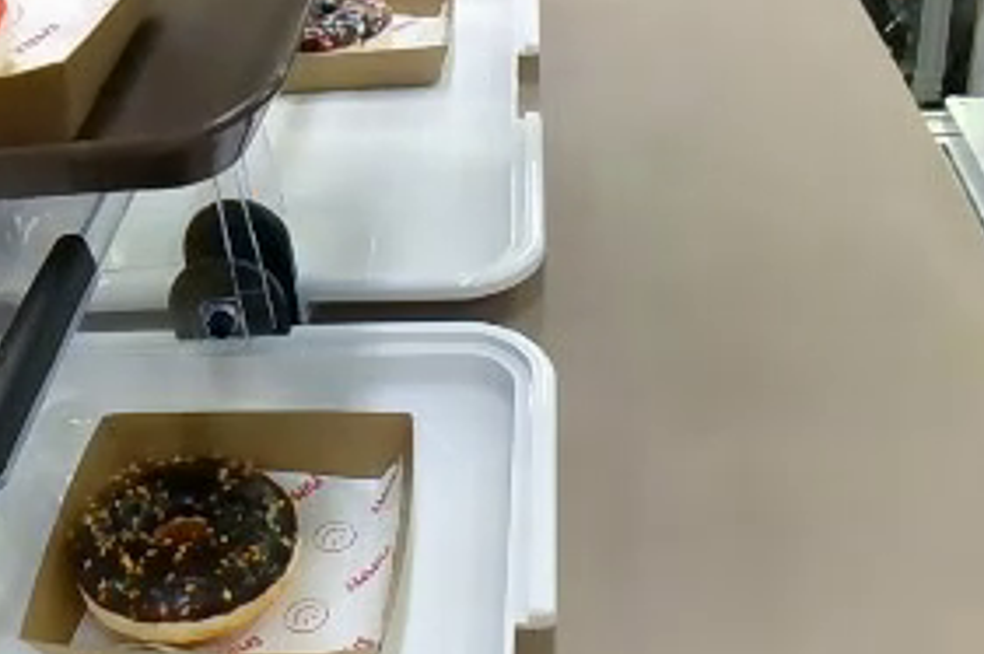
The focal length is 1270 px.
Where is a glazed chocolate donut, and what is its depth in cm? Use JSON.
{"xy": [180, 550], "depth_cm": 49.8}
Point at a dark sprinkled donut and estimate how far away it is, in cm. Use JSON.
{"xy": [358, 15], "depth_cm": 87.6}
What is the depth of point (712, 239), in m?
0.679
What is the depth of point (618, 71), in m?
0.843
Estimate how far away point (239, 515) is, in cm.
51.0
